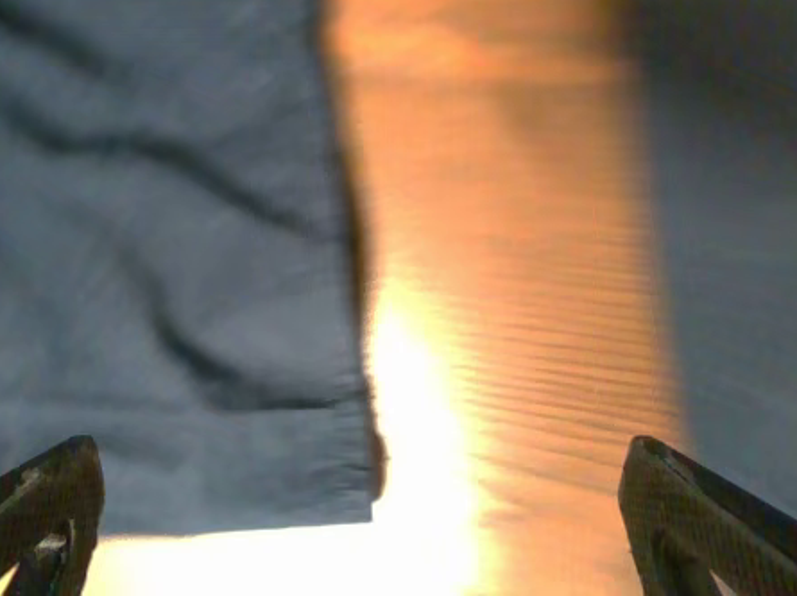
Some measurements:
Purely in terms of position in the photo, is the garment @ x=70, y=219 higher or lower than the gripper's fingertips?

higher

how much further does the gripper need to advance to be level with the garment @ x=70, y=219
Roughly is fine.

about 0.20 metres

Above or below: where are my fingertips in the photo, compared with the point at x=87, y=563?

above

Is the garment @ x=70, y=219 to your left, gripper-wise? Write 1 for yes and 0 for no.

1

